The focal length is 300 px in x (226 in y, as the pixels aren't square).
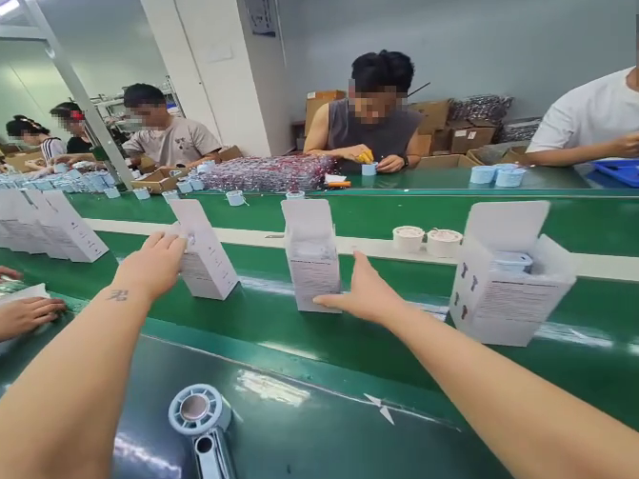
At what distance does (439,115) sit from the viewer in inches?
115.62

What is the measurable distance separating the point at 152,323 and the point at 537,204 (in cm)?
60.8

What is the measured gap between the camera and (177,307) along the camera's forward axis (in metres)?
0.553

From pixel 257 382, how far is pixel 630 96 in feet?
4.537

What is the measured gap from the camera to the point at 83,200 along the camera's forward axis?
142.3 centimetres

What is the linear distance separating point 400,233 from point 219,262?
0.370 m

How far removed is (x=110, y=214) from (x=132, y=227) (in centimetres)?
74.8

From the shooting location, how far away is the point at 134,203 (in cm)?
132.5

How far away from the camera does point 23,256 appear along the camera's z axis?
2.755 ft

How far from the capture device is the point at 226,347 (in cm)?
46.5

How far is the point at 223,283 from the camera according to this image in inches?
21.74

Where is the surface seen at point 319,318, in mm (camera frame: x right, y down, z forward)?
(-3, 182, 540)

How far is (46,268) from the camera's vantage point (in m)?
0.793

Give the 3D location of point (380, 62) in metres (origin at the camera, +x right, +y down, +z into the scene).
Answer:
(0.177, -0.695, 0.908)

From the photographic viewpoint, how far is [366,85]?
95.1 cm

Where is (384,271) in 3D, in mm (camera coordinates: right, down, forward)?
(149, 99, 771)
